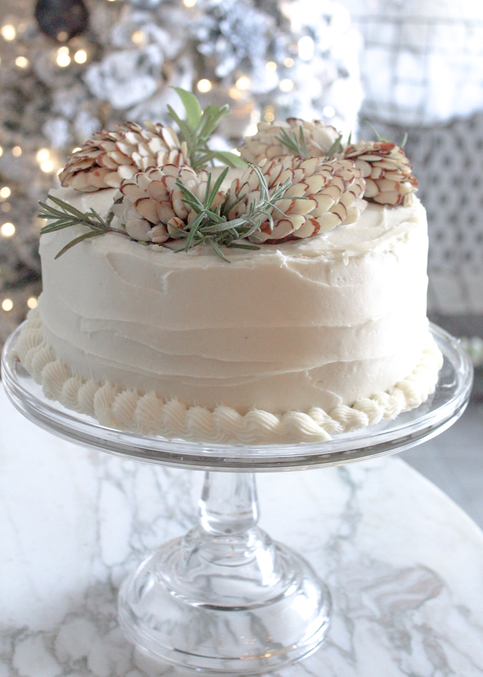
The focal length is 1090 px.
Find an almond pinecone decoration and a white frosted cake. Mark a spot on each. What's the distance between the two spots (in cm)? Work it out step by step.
Almond pinecone decoration: at (308, 184), depth ≈ 60.2 cm
White frosted cake: at (241, 308), depth ≈ 59.1 cm
Offset across the image ≈ 7.8 cm
Depth offset = 60.2 − 59.1 = 1.1 cm
Total distance = √(offset across the image² + depth offset²) = √(7.8² + 1.1²) = 7.9 cm
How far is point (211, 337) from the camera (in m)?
0.595
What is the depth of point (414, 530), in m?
0.808
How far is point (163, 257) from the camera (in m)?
0.593
